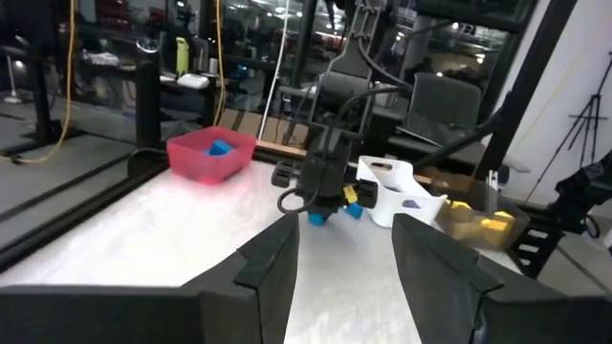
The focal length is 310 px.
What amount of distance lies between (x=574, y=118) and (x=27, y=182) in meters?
4.50

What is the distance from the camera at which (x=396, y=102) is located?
51.04 inches

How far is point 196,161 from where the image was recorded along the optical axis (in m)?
0.62

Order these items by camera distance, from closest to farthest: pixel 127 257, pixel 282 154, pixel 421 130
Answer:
pixel 127 257
pixel 282 154
pixel 421 130

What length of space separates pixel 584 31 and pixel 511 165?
2.08m

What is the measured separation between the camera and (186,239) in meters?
0.45

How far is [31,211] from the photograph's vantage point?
166.1 cm

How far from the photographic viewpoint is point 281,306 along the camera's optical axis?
79 mm

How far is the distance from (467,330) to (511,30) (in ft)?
13.79

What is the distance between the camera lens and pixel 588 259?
2499mm

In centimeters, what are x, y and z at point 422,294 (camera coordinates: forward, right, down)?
(8.1, 3.0, 3.1)

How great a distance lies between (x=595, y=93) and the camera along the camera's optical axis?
112.68 inches

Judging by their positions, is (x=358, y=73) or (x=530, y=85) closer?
(x=358, y=73)

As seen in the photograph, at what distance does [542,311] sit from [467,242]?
654 mm

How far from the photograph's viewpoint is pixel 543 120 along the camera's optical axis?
303.8 centimetres

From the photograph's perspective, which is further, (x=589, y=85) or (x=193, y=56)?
(x=589, y=85)

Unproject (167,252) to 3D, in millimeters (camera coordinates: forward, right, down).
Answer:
(416, -190, 104)

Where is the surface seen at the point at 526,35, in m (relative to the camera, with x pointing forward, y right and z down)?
(3.278, 2.330, -1.495)

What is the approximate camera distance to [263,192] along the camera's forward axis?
65.0 cm

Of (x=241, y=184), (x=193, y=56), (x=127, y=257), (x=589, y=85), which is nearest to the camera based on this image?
(x=127, y=257)

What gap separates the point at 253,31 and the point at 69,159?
2037 millimetres

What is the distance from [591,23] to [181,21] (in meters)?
3.70
